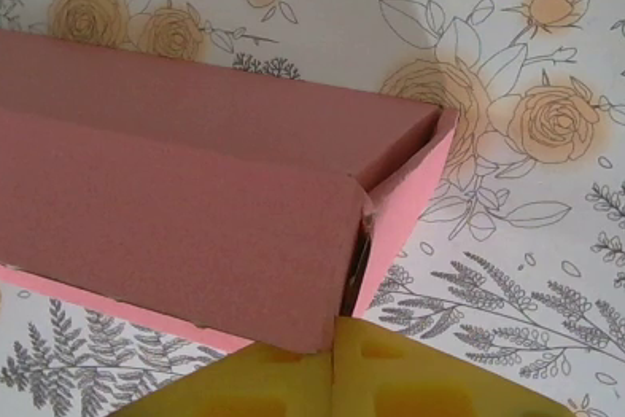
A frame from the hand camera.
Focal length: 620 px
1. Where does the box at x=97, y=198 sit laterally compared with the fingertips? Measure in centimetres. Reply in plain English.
Approximately 3.6cm to the left.
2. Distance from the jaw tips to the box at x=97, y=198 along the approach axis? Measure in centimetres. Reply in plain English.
1.2cm more.
